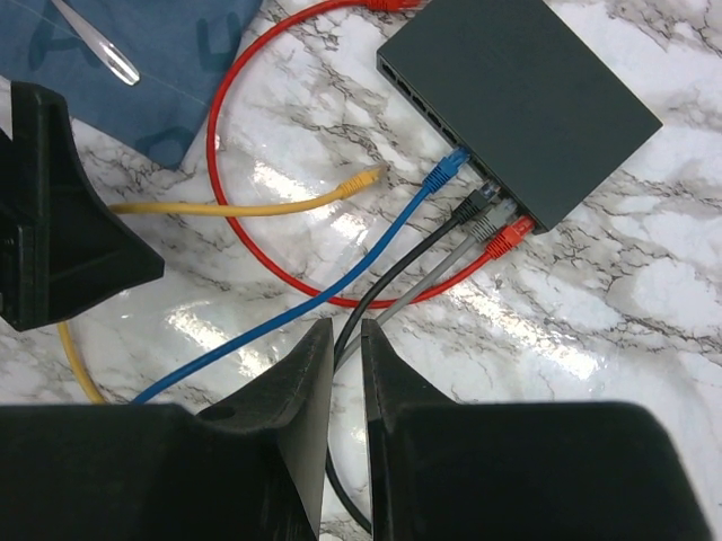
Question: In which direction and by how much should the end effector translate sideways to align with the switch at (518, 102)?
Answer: 4.1 inches right.

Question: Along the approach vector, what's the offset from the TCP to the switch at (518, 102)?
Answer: 7.0 inches.

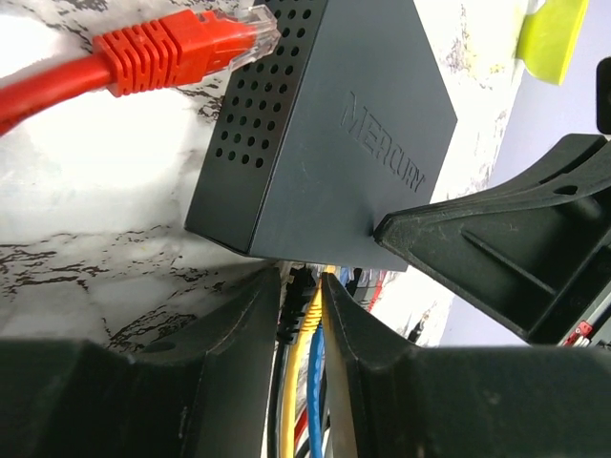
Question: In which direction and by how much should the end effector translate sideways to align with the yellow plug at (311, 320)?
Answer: 0.3 inches right.

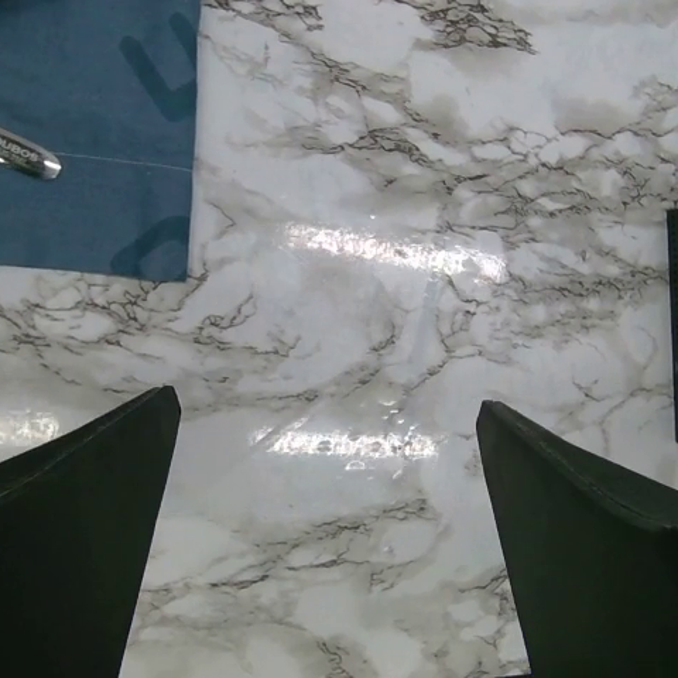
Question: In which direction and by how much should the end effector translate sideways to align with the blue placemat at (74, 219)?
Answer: 4.3 inches left.

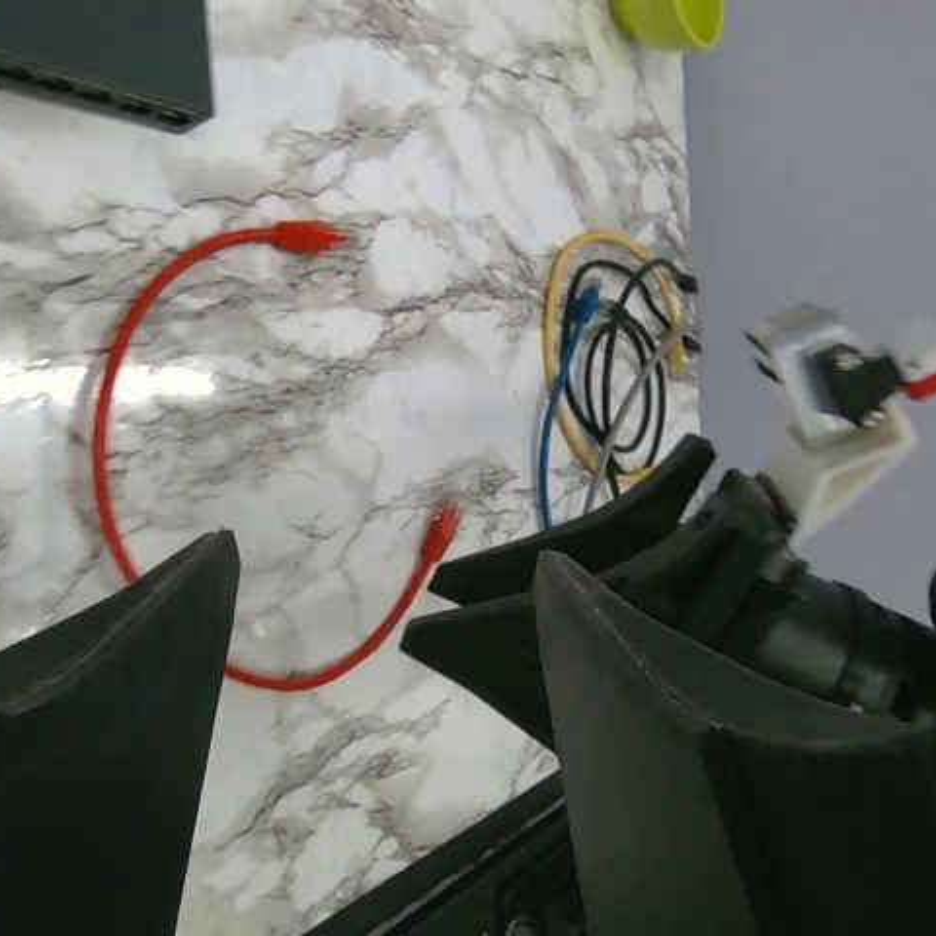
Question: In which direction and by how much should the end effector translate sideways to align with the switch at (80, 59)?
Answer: 4.4 inches left.

